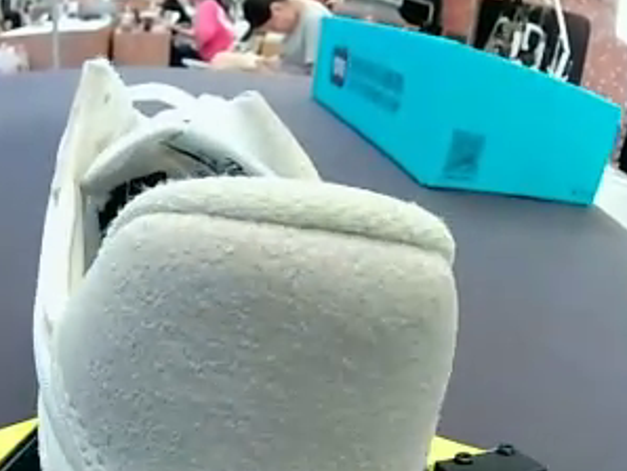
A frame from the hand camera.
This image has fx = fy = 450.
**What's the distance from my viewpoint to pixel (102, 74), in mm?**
108 mm

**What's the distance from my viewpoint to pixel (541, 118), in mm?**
421 mm

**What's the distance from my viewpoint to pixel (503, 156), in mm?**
430 mm

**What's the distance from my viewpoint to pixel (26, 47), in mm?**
1889 mm

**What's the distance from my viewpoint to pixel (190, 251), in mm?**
42 mm

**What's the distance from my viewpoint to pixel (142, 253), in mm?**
42 mm

